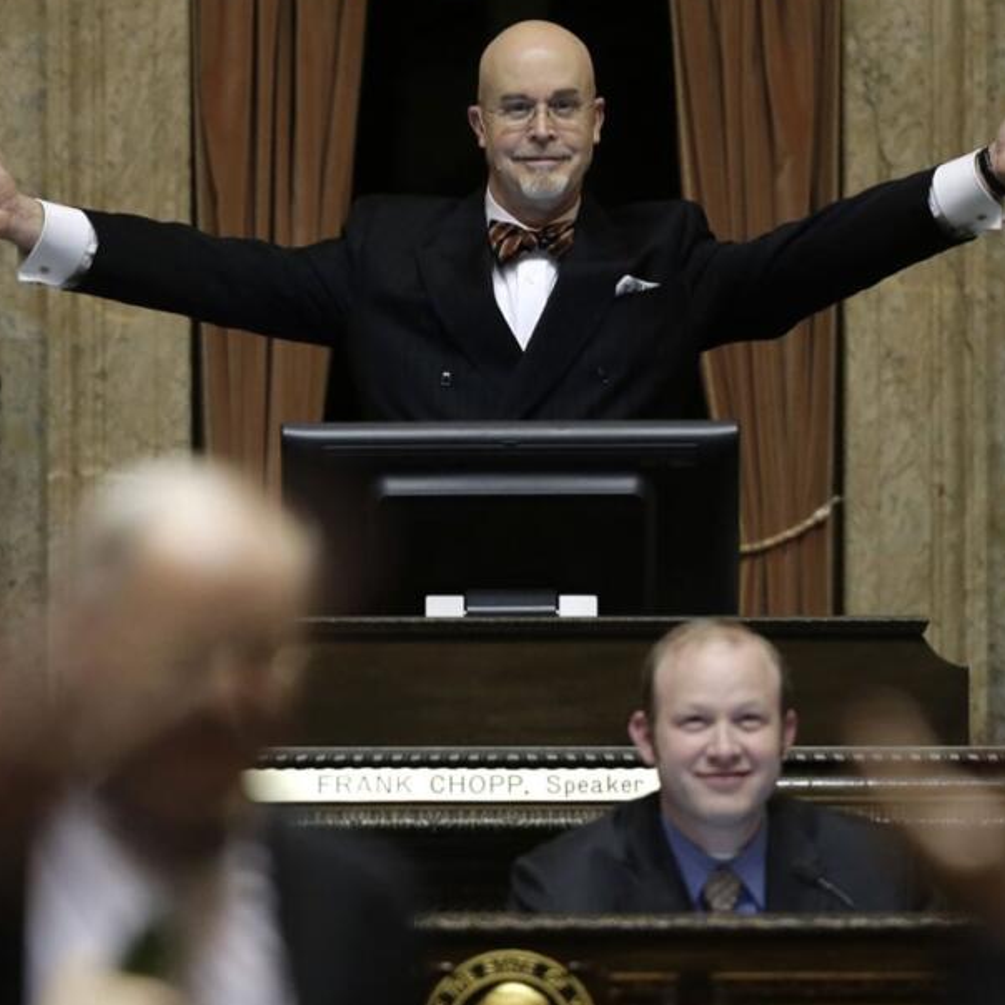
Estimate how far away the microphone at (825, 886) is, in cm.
902.3
